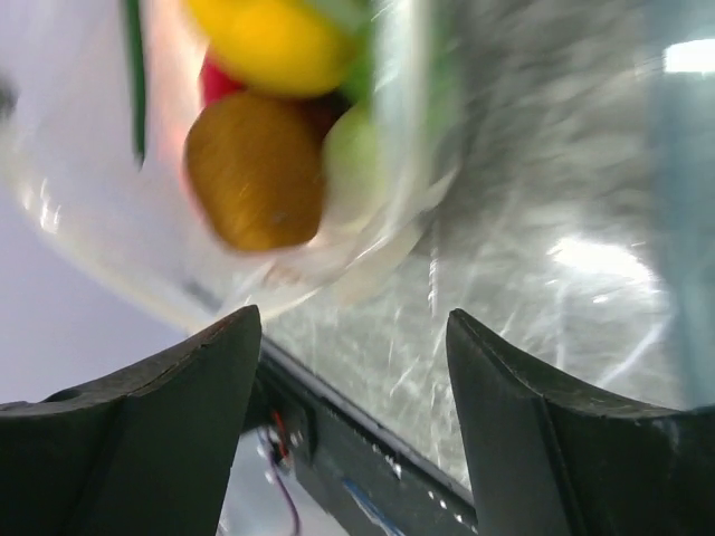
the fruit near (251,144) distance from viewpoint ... 170 mm
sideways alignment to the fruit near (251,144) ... 40 mm to the left
